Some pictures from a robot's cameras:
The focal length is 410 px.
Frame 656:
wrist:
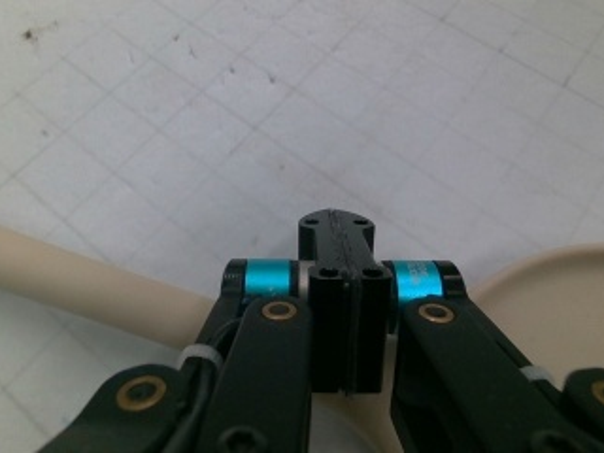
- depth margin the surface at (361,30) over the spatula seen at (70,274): 4.3 cm
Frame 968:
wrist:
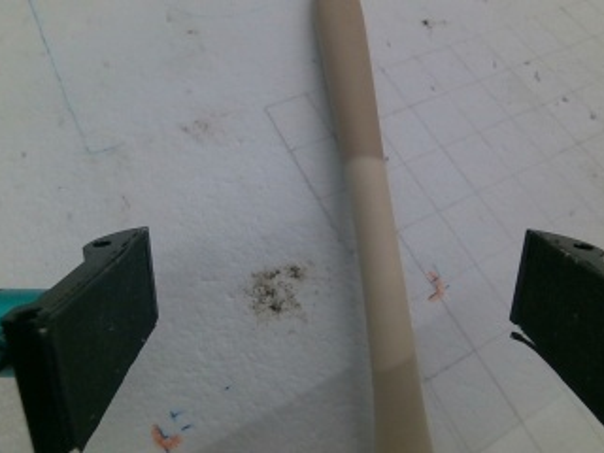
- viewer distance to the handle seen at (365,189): 15.7 cm
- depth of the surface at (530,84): 19.6 cm
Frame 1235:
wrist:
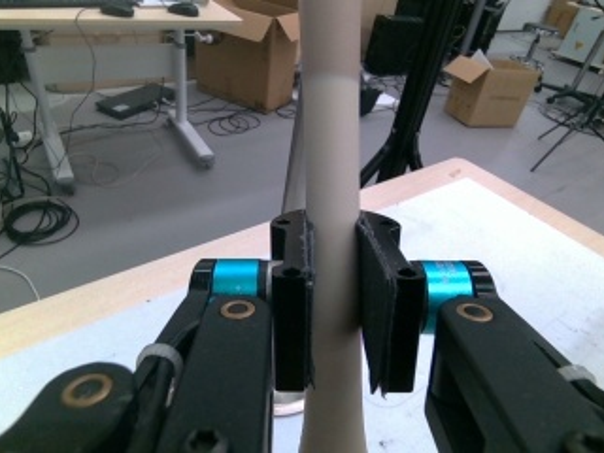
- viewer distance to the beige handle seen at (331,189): 9.9 cm
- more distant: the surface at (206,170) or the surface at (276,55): The surface at (276,55)
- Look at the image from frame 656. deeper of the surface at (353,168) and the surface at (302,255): The surface at (353,168)
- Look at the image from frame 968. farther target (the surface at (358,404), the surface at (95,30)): The surface at (95,30)
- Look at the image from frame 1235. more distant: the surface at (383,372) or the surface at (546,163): The surface at (546,163)
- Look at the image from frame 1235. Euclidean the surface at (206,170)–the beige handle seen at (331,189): 182.4 cm
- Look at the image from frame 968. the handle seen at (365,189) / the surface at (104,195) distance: 9.6 cm
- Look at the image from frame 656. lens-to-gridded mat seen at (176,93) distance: 13.7 cm
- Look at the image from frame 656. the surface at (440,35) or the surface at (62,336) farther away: The surface at (440,35)
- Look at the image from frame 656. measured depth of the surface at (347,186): 12.6 cm
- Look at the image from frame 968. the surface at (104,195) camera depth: 14.7 cm
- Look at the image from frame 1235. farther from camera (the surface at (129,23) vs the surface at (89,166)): The surface at (89,166)
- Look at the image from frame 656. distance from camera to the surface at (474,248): 11.9 cm
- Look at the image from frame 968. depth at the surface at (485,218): 16.0 cm
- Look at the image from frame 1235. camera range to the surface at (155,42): 179.5 cm
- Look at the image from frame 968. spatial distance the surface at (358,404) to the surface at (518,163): 12.0 cm
